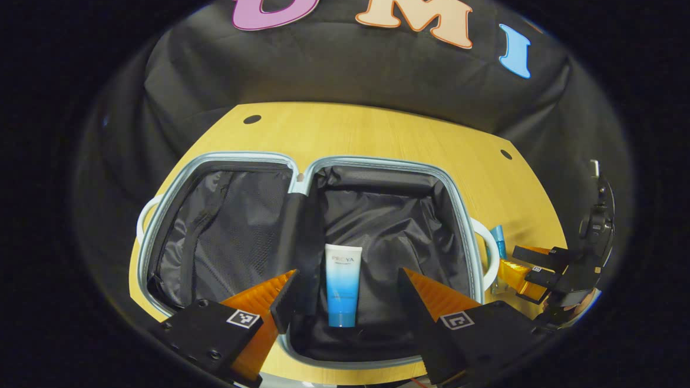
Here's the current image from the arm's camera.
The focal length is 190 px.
**Is it the case that the open suitcase at pixel column 309, row 209 lies farther from the camera than the surface at column 386, row 106? True or false?**
false

**Is it the case that the surface at column 451, row 201 lies farther from the camera than the blue-and-white tube at pixel column 342, row 285? True or false?**
true

**Is it the case that the surface at column 363, row 109 lies farther from the camera than the surface at column 340, row 64? True or false?**
true

